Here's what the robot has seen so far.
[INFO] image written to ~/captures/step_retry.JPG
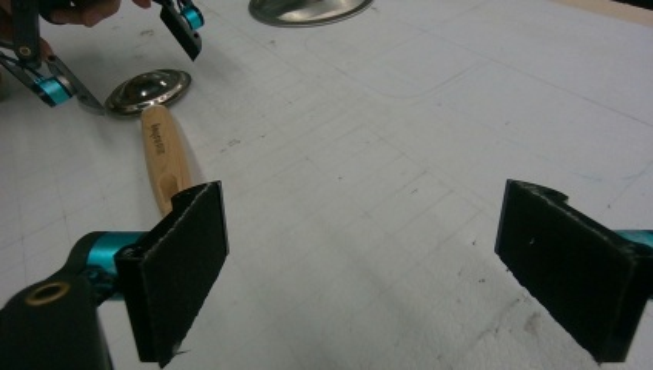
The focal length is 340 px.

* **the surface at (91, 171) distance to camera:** 0.231m
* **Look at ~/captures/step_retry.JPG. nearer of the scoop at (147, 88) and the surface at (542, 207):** the surface at (542, 207)
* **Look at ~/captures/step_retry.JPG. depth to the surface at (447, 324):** 0.145m
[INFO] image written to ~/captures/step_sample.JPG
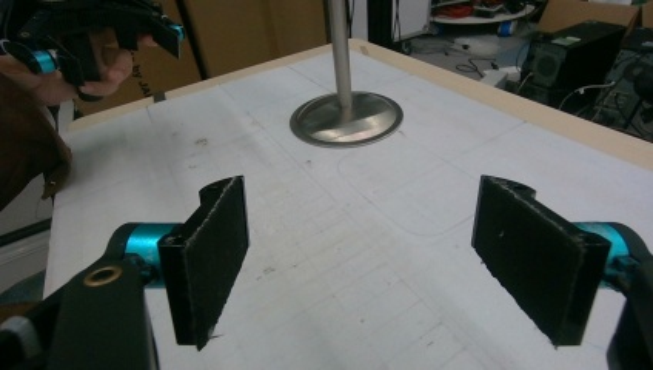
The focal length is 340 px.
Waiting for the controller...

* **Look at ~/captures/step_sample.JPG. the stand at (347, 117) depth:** 0.429m
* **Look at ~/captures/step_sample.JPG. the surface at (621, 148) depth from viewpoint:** 0.337m
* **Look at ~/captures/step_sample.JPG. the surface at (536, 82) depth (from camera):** 1.476m
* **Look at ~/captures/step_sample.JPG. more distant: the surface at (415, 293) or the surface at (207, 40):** the surface at (207, 40)
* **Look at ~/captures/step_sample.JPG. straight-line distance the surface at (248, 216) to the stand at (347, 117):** 0.191m
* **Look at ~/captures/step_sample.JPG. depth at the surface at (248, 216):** 0.315m
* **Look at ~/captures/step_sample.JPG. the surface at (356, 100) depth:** 0.462m
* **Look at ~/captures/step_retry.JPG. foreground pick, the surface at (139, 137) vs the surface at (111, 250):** the surface at (111, 250)
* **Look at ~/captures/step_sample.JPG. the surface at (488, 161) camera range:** 0.343m
